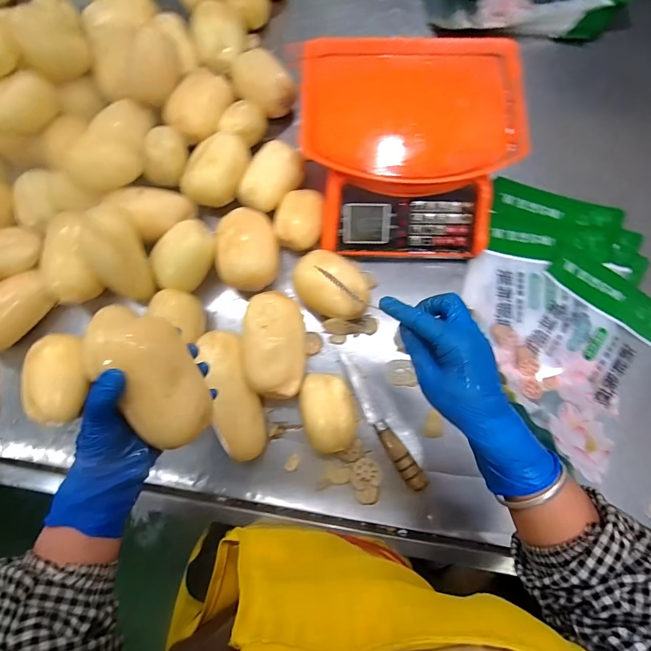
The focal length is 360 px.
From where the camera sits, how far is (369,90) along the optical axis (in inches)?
19.93

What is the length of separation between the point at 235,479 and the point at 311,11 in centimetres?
89.1

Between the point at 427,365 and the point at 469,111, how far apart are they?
0.38 m

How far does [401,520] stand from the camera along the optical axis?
47.9cm

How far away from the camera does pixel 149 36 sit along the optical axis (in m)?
0.55

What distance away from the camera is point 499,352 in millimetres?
524

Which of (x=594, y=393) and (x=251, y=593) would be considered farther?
(x=594, y=393)

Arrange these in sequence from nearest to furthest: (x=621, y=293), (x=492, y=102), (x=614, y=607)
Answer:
1. (x=614, y=607)
2. (x=492, y=102)
3. (x=621, y=293)

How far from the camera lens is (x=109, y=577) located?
11.92 inches

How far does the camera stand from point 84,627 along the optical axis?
26.4cm

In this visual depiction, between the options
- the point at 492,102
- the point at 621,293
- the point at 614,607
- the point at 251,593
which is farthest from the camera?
the point at 621,293

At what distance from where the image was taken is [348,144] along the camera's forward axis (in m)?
0.50

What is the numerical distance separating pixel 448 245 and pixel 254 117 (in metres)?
0.38

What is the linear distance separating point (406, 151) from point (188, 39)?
43.7cm

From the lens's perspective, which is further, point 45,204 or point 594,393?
point 45,204

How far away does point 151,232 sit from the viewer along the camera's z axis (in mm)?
544

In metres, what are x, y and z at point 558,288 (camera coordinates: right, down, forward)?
(0.349, -0.055, 0.541)

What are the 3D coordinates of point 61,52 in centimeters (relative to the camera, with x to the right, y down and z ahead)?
(-40.2, -41.6, 55.2)

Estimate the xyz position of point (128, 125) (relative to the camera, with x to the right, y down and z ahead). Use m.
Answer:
(-0.303, -0.308, 0.557)

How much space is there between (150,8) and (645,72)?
2.933 feet

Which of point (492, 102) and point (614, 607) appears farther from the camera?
point (492, 102)

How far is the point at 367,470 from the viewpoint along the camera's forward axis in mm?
489

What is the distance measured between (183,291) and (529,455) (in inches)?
17.80
